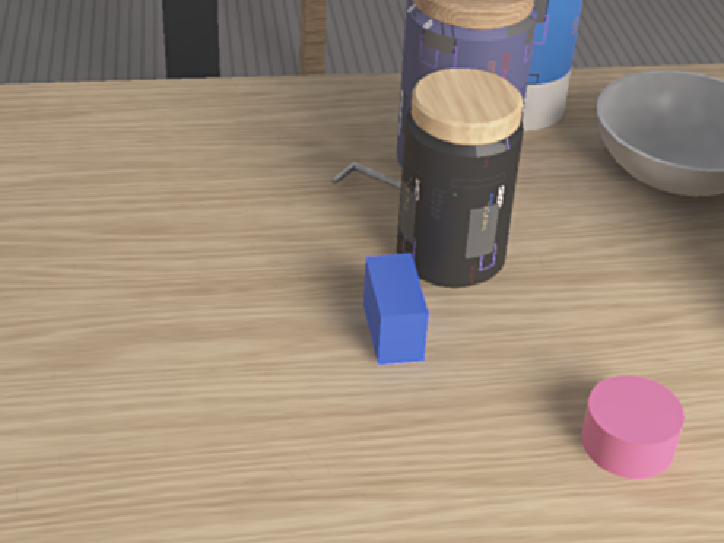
If I'm looking through this camera, how far away is the bowl located at (688, 132), in centimetres? Number only.
92
Where along the depth axis is the block located at (394, 308), counting from the camera, in centimetres? Number only.
71
What's the front-to-back distance from the cylinder located at (632, 426) to the point at (165, 272), relative to the camera, in centimetres? Number only.
13
How far from the camera would you say the jar located at (459, 175) is, in centimetres? Number only.
72
Compute the depth of the point at (113, 502) in camera coordinates. I need it in centimetres. Number only.
64
